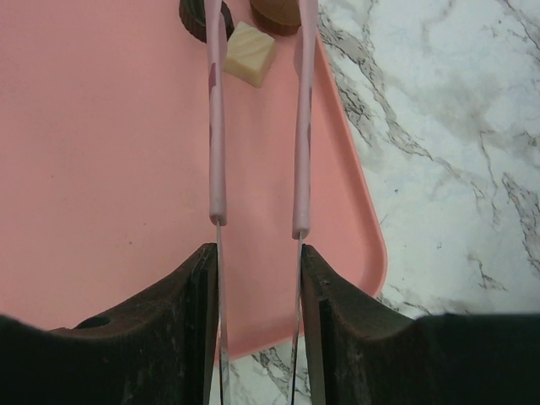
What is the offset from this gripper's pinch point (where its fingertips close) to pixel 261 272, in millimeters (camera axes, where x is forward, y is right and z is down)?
(60, -1, 20)

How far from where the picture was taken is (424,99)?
0.768ft

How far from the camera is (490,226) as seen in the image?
0.761ft

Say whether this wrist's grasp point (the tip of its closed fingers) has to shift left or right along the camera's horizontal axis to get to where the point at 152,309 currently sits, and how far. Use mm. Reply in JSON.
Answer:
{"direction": "left", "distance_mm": 22}

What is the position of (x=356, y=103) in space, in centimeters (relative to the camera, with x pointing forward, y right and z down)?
(22.8, 5.4, -6.2)

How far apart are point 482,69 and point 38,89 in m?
0.28

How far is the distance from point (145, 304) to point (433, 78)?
8.98 inches

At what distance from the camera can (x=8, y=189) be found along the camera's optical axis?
19.8 centimetres

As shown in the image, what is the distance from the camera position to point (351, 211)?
0.22m

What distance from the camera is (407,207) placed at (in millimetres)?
226

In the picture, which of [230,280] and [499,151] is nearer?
[230,280]

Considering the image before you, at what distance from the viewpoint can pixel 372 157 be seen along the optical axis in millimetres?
226

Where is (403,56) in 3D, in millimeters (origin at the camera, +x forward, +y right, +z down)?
(235, 86, -95)

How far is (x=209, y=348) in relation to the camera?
119mm

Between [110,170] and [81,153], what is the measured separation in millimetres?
19

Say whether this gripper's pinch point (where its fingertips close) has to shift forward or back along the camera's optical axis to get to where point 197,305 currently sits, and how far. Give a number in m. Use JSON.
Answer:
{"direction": "back", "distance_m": 0.048}

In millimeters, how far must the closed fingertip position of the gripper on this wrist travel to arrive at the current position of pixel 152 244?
82

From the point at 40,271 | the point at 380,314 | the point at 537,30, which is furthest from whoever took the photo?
the point at 537,30

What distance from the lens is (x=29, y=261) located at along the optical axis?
196 millimetres

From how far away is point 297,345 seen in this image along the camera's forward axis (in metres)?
0.21

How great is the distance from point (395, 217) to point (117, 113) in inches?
6.89

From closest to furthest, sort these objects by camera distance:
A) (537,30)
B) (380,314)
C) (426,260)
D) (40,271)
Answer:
(380,314) < (40,271) < (426,260) < (537,30)

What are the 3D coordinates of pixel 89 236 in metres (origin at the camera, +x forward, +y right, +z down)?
(0.200, -0.099, 0.019)

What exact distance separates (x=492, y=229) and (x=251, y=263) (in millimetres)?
156

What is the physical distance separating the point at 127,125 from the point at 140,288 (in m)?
0.09

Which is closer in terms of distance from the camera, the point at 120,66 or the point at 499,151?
the point at 120,66

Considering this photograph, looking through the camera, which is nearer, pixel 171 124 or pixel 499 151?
pixel 171 124
